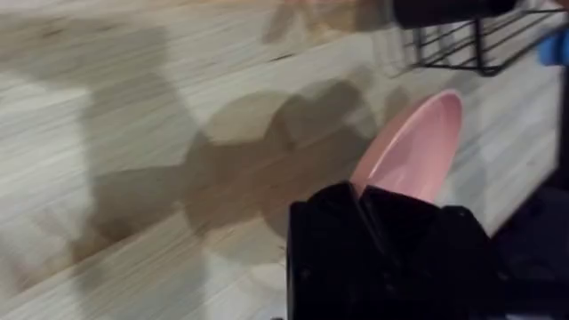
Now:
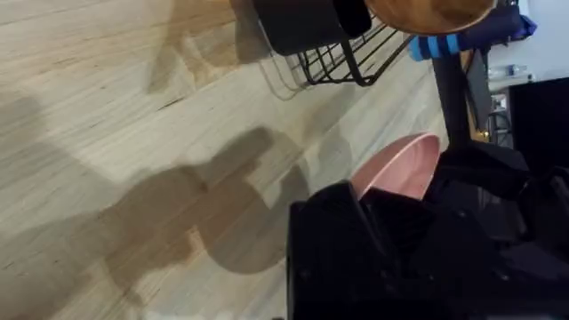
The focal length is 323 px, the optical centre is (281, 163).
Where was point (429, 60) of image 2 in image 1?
[559, 67]
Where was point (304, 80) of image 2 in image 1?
[414, 61]
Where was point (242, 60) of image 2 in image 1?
[357, 27]
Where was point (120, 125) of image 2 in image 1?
[233, 69]
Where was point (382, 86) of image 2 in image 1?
[495, 86]
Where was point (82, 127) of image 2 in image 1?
[201, 63]
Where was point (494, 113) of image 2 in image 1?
out of view
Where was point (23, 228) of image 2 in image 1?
[139, 143]
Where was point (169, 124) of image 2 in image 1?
[275, 78]
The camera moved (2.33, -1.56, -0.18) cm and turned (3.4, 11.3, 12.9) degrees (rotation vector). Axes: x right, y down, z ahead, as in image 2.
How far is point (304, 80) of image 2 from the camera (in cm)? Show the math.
Same point in image 1: (414, 61)
Lens distortion: small
Corrected for the turn = (414, 61) rotated by (-3.4, -11.3, -12.9) degrees = (321, 68)
Disparity in x = 321 - 304 = 17 px
Pixels from centre = 321 - 281 = 40 px
Depth = (focal length · move right - pixels from centre · move ahead) / disparity = (323 · 2.33 - 40 · (-0.18)) / 17 = (752.59 - (-7.2)) / 17 = 759.79 / 17 = 44.7 cm
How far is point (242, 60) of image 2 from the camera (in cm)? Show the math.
Same point in image 1: (357, 27)
Lens distortion: small
Corrected for the turn = (357, 27) rotated by (-3.4, -11.3, -12.9) degrees = (263, 45)
Disparity in x = 263 - 242 = 21 px
Pixels from centre = 263 - 281 = -18 px
Depth = (focal length · move right - pixels from centre · move ahead) / disparity = (323 · 2.33 - (-18) · (-0.18)) / 21 = (752.59 - 3.24) / 21 = 749.35 / 21 = 35.7 cm
